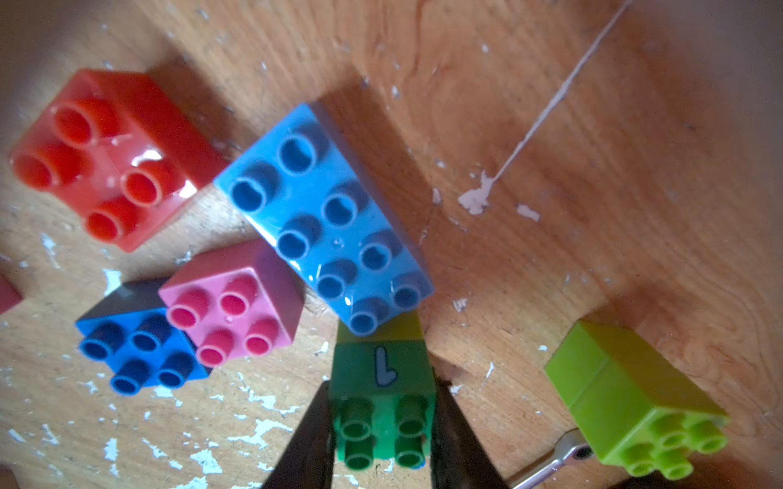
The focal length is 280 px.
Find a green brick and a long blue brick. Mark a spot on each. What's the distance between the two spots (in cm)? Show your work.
Green brick: pixel (383, 368), depth ≈ 8.6 cm
Long blue brick: pixel (326, 219), depth ≈ 7.1 cm
Gap in the image plane ≈ 4.5 cm
Depth gap = 8.6 - 7.1 = 1.5 cm
Total distance = √(gap in the image plane² + depth gap²) = √(4.5² + 1.5²) = 4.7 cm
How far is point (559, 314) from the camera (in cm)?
11.9
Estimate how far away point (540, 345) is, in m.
0.127
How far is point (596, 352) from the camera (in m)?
0.111
